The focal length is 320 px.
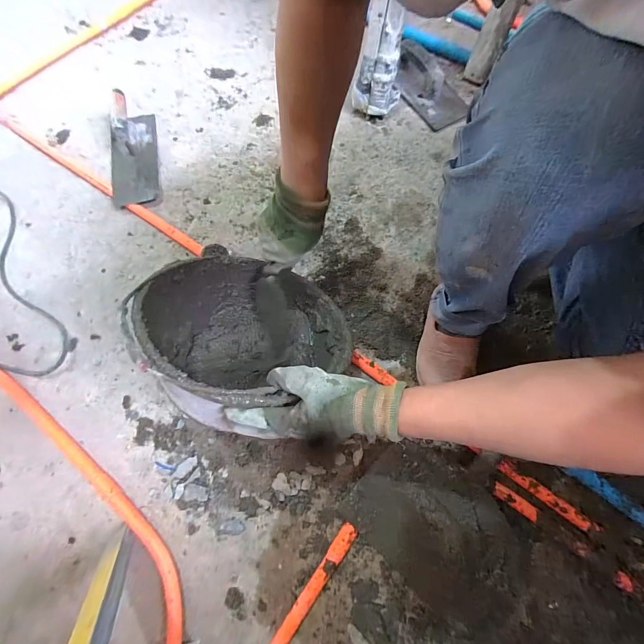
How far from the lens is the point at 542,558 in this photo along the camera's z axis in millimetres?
468

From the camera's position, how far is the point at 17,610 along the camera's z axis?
0.488 m

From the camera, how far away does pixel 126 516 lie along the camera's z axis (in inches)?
20.04

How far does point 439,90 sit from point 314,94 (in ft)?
2.023

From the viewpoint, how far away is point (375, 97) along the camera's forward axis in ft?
2.392

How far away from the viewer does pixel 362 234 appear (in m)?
0.675

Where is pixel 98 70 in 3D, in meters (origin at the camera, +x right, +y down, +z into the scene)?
(-0.587, -0.663, 0.846)

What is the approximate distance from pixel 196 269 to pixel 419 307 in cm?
40.3

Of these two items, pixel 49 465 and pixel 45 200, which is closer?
pixel 49 465

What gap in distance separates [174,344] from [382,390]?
348mm

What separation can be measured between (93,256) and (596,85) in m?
0.805

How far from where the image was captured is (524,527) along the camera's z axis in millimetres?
477

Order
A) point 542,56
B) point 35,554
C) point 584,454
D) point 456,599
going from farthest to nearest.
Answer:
point 35,554
point 456,599
point 584,454
point 542,56

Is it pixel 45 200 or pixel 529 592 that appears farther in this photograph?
pixel 45 200

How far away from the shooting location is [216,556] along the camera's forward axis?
1.657ft

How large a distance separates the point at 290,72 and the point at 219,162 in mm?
519

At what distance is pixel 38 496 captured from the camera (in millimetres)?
539

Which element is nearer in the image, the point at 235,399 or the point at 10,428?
the point at 235,399

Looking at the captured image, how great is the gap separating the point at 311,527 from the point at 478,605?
25.4 centimetres

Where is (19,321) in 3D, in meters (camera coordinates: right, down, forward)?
(-0.593, -0.001, 0.629)

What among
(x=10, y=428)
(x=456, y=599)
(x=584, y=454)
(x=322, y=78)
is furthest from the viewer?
(x=10, y=428)

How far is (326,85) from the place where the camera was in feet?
1.019

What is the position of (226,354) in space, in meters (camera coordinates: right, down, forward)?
(-0.160, 0.054, 0.535)
